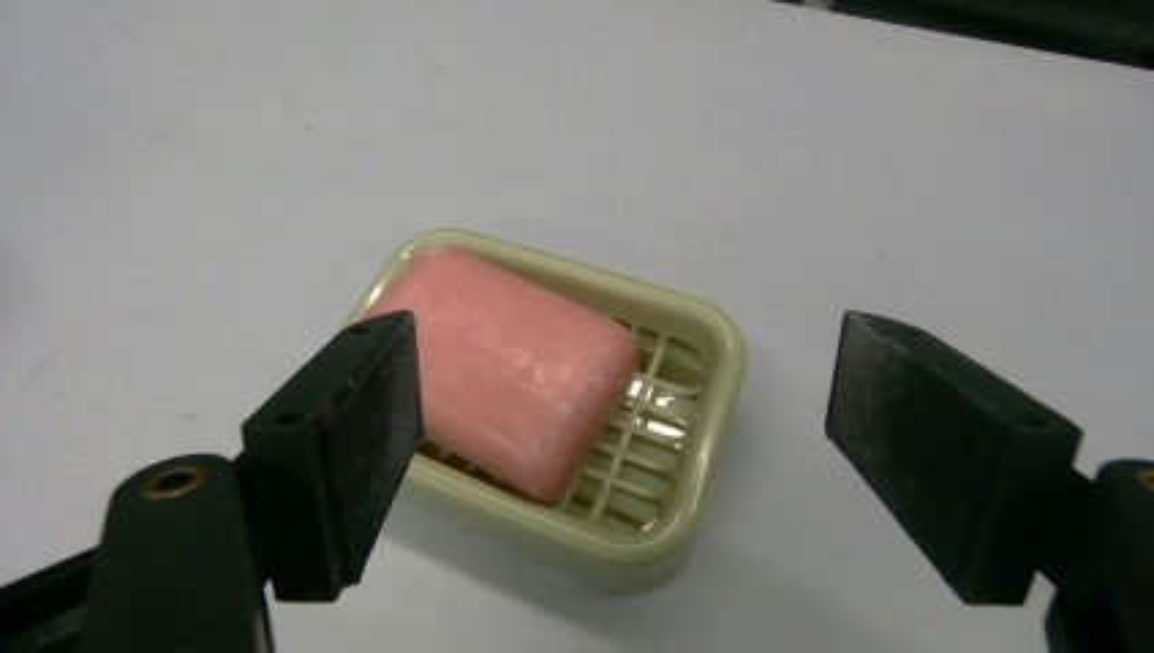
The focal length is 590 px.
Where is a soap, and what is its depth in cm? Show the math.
Location: (526, 360)
Edge pixels: (379, 296), (602, 427)
Apparent size = √((602 - 379)² + (427 - 296)²) = 259 px
Real size ≈ 7.6 cm
Distance = focal length × real size / apparent size = 590 × 7.6 / 259 = 17.3 cm
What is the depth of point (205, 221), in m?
0.262
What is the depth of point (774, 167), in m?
0.256
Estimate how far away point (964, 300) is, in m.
0.216
